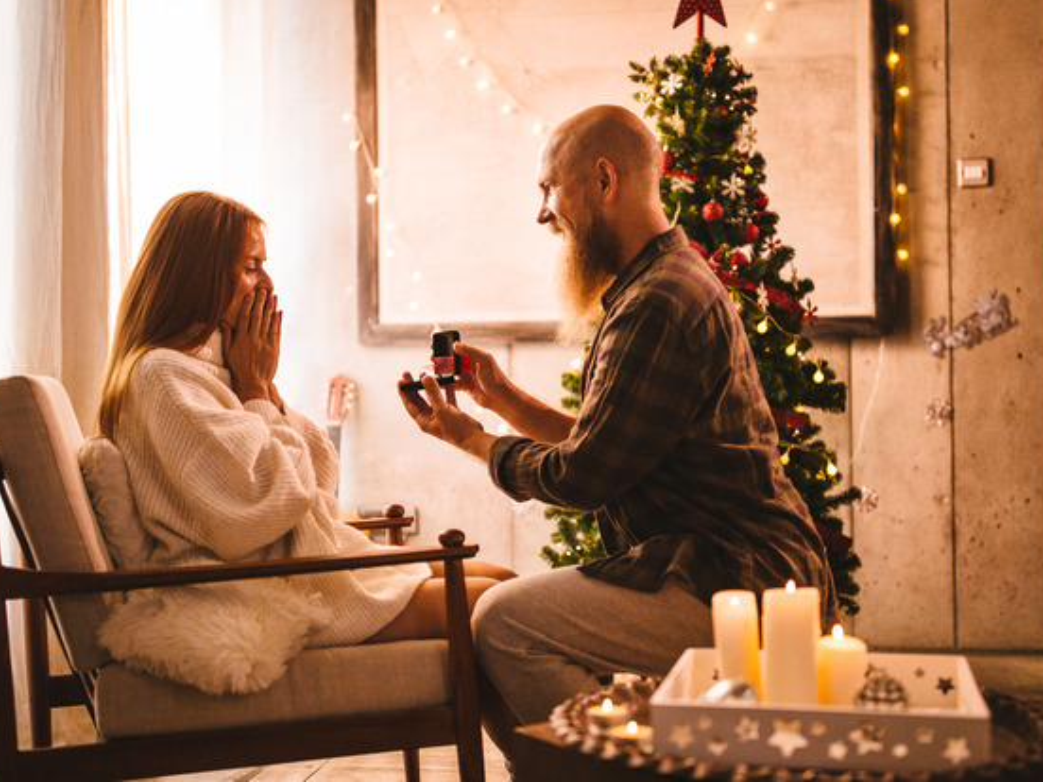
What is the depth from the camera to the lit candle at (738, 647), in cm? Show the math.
Opposite edges: (735, 589), (737, 682)
True size parallel to the image plane ≈ 11.4 cm
Size in the image = sqrt((737 - 735)^2 + (682 - 589)^2) = 93 px
Focal length ≈ 1190 px
Distance = focal length * true size / size in the image = 1190 * 11.4 / 93 = 145.9 cm
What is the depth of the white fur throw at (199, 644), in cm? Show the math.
Opposite edges: (97, 641), (329, 620)
True size parallel to the image plane ≈ 36.1 cm
Size in the image = sqrt((329 - 97)^2 + (641 - 620)^2) = 233 px
Distance = focal length * true size / size in the image = 1190 * 36.1 / 233 = 184.4 cm
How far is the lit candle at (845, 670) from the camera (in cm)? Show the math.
Opposite edges: (840, 624), (840, 706)
True size parallel to the image plane ≈ 9.9 cm
Size in the image = 706 - 624 = 82 px
Distance = focal length * true size / size in the image = 1190 * 9.9 / 82 = 143.7 cm
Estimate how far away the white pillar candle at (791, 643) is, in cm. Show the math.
Opposite edges: (791, 581), (791, 705)
True size parallel to the image plane ≈ 14.6 cm
Size in the image = 705 - 581 = 124 px
Distance = focal length * true size / size in the image = 1190 * 14.6 / 124 = 140.1 cm
